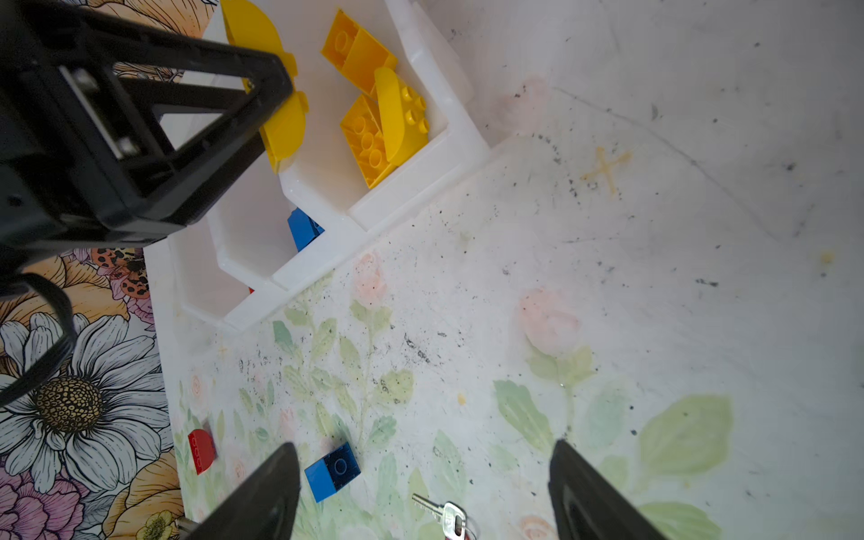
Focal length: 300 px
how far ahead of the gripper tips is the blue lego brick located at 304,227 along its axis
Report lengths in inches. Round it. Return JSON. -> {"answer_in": 9}
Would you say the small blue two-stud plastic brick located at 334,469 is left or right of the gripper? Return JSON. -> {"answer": "left"}
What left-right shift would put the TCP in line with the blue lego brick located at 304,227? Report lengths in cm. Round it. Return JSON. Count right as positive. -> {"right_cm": -12}
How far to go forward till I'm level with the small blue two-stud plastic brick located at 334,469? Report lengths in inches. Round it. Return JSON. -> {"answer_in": 5}
